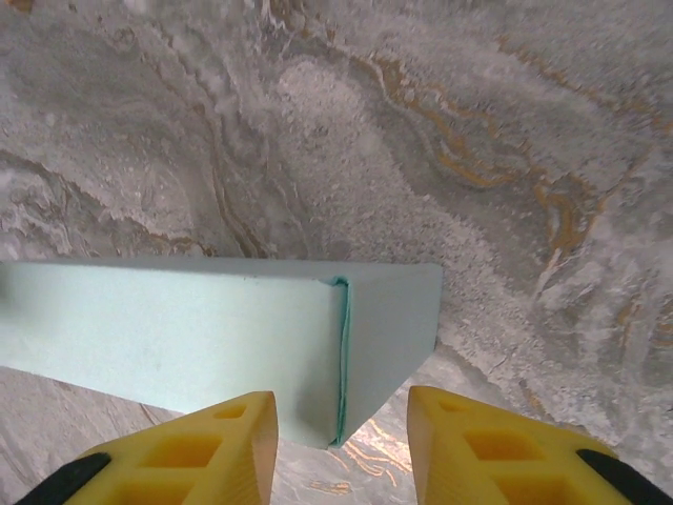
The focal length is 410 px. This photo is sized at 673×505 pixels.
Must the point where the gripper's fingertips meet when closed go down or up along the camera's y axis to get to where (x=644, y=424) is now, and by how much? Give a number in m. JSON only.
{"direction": "down", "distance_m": 0.030}

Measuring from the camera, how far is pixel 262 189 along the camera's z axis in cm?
22.8

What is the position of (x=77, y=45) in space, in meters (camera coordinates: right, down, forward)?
(-0.189, -0.150, 0.295)

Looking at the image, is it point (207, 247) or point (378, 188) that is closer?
point (378, 188)

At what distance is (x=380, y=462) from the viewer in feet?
0.66

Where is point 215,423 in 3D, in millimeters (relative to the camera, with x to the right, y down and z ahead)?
(-22, 31, 75)

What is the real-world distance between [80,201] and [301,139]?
18.9 centimetres

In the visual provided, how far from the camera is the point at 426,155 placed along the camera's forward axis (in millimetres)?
188

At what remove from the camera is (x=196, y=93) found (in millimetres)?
247

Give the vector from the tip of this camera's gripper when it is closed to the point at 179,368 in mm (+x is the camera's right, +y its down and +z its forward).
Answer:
(-46, -3, 22)

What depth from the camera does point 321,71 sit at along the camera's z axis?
210mm

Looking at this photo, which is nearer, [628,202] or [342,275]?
[342,275]

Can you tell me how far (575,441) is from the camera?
6.6 cm

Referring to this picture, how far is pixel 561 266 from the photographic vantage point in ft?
0.54

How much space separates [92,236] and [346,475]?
236mm

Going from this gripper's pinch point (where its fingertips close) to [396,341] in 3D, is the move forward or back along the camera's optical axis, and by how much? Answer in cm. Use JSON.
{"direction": "forward", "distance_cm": 3.7}

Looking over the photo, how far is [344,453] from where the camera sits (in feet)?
0.68

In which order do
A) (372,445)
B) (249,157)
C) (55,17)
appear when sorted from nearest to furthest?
(372,445), (249,157), (55,17)

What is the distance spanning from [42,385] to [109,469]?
13.32 inches

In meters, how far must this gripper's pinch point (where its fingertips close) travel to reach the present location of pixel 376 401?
0.03

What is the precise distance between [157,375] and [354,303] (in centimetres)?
6.6

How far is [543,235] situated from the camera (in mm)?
168

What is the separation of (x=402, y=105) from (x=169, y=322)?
140 mm

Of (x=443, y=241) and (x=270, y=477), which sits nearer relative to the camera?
(x=270, y=477)

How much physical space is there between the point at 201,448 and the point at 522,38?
187mm

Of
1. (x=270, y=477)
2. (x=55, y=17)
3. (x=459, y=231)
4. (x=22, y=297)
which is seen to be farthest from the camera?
(x=55, y=17)

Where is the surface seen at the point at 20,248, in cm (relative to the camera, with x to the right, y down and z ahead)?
(-26.0, -0.3, 33.2)
